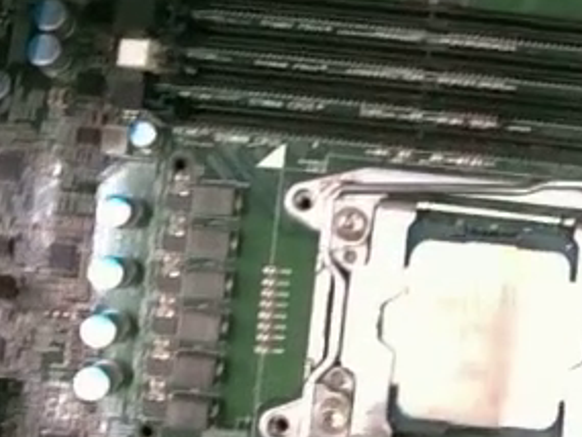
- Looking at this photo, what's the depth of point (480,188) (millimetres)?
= 199
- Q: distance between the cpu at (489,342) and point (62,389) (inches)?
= 4.2
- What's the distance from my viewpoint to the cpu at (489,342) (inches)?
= 7.6
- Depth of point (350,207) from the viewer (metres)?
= 0.199
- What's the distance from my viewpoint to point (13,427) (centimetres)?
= 21.1
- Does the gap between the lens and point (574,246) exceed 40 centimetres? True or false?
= False
